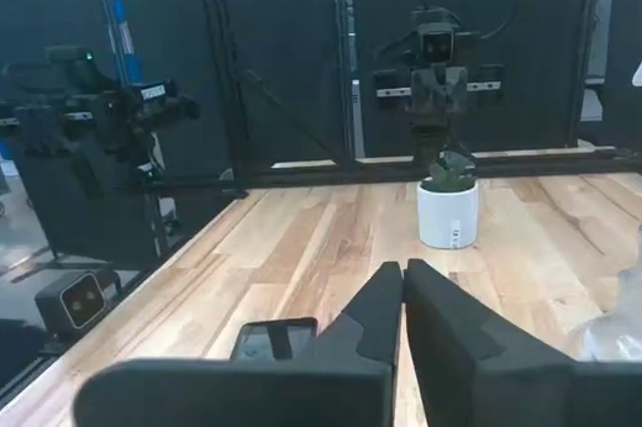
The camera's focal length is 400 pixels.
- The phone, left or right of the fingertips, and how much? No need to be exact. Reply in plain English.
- 9 cm left, more or less.
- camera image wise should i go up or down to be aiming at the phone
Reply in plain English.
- Go down.
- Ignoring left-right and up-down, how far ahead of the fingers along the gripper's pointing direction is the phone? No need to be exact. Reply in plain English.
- That'd be 19 cm.
